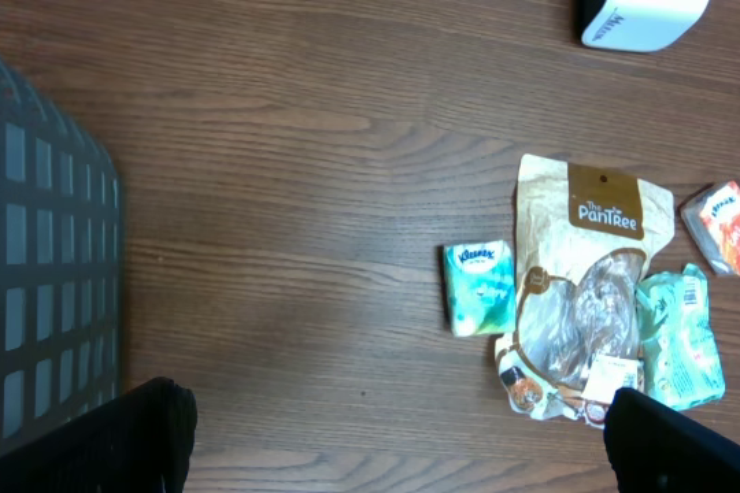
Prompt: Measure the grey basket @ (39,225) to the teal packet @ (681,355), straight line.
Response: 47.1 cm

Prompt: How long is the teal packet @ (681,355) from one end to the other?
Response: 11.9 cm

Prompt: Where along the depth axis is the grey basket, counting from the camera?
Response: 20.3 cm

